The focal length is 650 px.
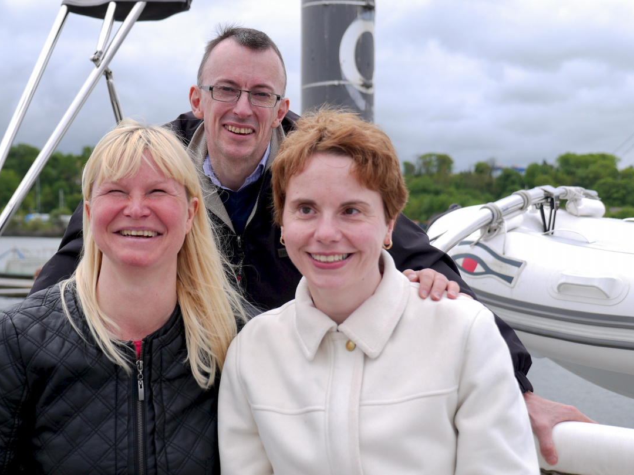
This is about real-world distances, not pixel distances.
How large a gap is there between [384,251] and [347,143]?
375mm

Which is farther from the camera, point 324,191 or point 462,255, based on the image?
point 462,255

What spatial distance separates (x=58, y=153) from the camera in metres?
34.3

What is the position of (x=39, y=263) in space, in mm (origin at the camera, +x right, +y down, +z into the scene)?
(-15227, 1433, 35197)

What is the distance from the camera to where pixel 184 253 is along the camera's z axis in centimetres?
209

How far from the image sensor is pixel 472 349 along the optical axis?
1.61m

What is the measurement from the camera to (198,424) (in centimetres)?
184

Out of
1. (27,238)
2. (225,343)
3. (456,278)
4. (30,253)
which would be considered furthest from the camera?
(27,238)

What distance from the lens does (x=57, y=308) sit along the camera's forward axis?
186cm

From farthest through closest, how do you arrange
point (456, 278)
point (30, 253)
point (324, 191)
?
point (30, 253), point (456, 278), point (324, 191)

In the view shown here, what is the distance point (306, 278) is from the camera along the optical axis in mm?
1803

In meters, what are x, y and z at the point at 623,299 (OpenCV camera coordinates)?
(2.05, 0.42, 4.45)

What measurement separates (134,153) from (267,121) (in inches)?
44.8

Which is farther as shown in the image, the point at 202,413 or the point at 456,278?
the point at 456,278

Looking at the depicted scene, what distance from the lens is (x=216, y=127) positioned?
112 inches

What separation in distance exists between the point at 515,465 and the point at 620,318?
331 centimetres

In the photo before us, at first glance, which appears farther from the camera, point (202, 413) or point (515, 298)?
point (515, 298)

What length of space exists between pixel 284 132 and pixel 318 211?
144cm

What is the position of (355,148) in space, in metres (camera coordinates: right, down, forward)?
(0.10, -0.23, 1.65)

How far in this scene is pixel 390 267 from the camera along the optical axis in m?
1.81

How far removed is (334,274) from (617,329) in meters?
3.52

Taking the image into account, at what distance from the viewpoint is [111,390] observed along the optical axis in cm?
177

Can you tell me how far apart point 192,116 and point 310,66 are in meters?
0.67
